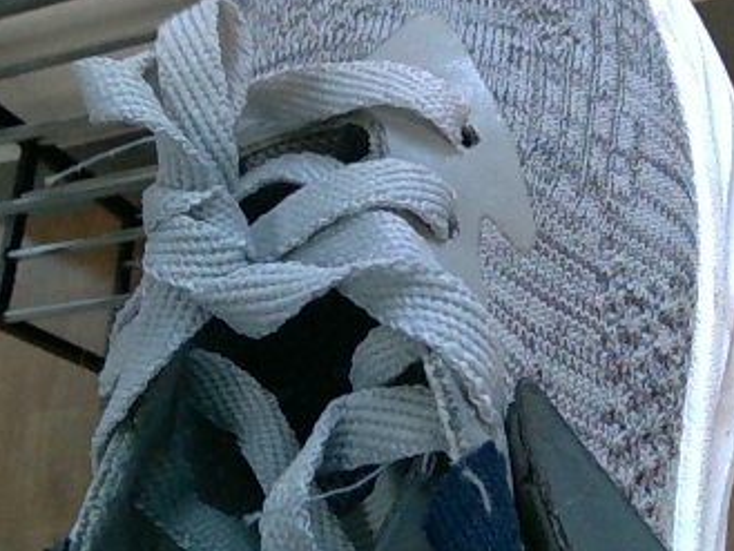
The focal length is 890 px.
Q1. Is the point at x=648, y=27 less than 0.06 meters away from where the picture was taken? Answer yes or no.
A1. No.

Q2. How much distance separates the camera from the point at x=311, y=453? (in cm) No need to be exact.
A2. Maybe 10 centimeters.

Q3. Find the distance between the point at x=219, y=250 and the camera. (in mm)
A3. I'd say 101 millimeters.

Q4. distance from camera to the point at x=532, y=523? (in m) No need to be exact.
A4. The depth is 0.08 meters.

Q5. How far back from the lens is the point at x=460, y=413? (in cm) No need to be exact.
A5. 9 centimeters.

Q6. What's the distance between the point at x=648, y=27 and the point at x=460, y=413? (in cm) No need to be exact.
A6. Somewhere around 8 centimeters.

